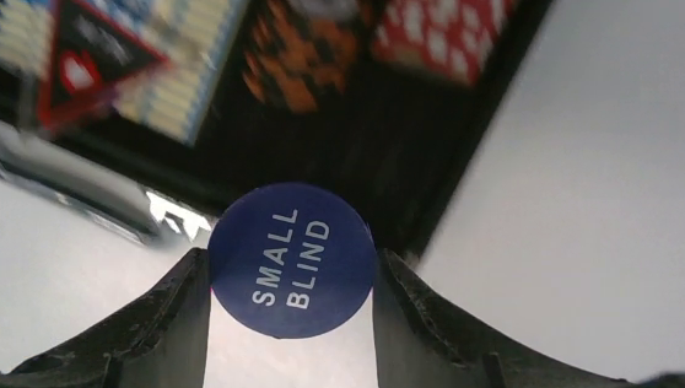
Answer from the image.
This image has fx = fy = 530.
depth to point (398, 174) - 215 millimeters
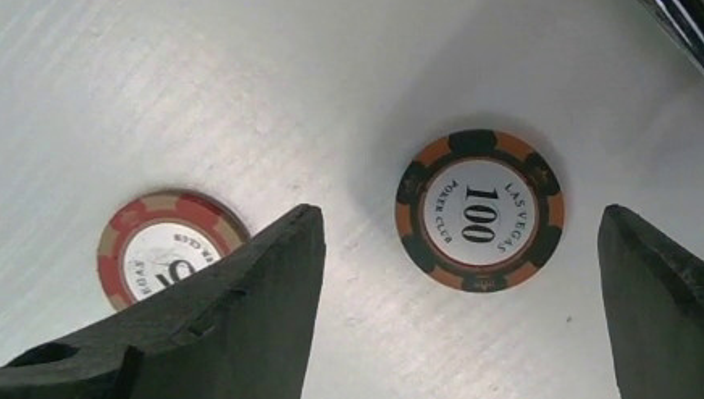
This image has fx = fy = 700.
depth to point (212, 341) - 88 millimeters
